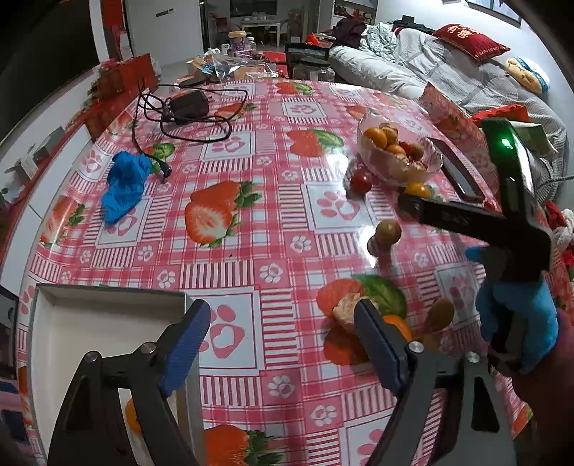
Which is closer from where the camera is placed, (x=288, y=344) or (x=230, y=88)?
(x=288, y=344)

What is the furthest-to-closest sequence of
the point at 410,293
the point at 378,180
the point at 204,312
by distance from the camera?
the point at 378,180
the point at 410,293
the point at 204,312

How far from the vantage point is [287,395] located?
132 millimetres

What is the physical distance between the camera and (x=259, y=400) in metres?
0.13

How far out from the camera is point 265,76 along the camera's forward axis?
2.010 ft

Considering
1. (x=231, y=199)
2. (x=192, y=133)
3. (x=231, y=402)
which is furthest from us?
(x=192, y=133)

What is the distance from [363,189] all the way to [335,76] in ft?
7.51

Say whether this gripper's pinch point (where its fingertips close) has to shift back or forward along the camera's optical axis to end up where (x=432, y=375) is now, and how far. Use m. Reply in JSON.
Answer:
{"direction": "back", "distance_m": 0.078}

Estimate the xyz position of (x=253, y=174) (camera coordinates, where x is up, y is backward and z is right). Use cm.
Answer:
(8.1, -24.4, -3.2)

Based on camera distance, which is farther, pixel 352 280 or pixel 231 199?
pixel 231 199

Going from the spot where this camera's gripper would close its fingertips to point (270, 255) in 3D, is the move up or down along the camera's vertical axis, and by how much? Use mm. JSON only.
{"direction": "up", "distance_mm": 25}

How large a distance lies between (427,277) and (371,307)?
13.1 centimetres

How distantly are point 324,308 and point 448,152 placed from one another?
0.39 meters

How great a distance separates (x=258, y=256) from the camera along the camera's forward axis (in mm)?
190

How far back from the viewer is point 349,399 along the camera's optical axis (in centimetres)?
13.0

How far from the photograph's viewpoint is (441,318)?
14.5 cm

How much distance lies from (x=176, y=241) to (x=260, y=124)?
0.739 feet

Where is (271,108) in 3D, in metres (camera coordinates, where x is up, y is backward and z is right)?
(0.245, -0.343, -0.017)

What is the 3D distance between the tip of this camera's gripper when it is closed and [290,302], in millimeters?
42

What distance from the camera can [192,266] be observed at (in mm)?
184

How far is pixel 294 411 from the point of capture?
0.413 feet

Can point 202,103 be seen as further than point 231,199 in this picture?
Yes

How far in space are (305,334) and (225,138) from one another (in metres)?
0.27

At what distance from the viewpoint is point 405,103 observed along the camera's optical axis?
16.92 inches

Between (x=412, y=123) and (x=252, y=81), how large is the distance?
38.1 centimetres

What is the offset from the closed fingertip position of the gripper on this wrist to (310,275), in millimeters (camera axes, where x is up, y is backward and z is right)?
(9, -53, 25)

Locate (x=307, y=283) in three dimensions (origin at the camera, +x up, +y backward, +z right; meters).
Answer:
(-0.032, -0.179, 0.022)
